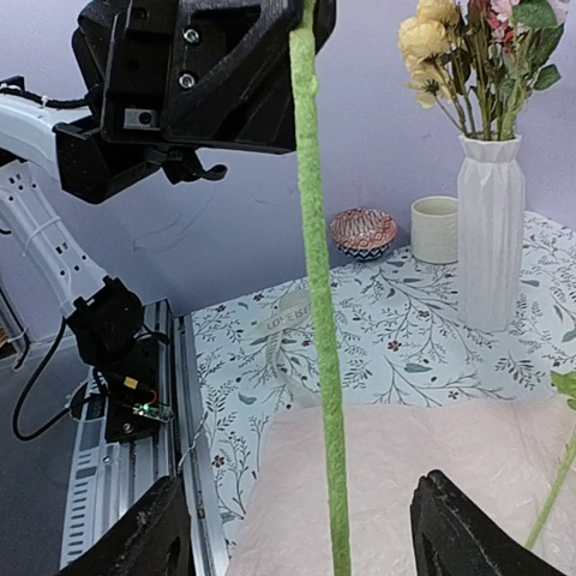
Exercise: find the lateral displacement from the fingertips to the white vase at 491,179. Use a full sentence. Centering the tool tip on the white vase at 491,179 calls for a sideways translation of 20.5 cm right.
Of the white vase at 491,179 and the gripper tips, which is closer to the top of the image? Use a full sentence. The white vase at 491,179 is nearer the top of the image than the gripper tips.
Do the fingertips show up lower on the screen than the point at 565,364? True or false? True.
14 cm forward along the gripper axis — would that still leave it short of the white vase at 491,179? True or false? True
